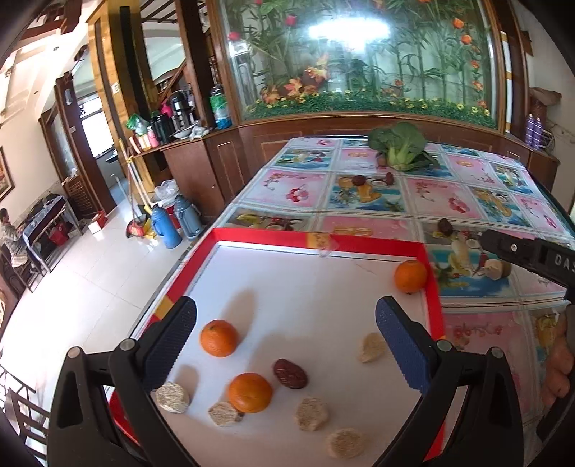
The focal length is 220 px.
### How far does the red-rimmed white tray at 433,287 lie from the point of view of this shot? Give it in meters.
Maybe 0.168 meters.

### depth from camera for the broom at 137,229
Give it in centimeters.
The camera is 179.4 centimeters from the broom at 137,229.

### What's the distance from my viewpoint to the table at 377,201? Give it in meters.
Approximately 0.331 meters.

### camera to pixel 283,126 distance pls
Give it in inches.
I'd estimate 48.1 inches.

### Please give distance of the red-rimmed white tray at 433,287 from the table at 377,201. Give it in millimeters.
roughly 194 millimeters

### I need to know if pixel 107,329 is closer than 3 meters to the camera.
yep

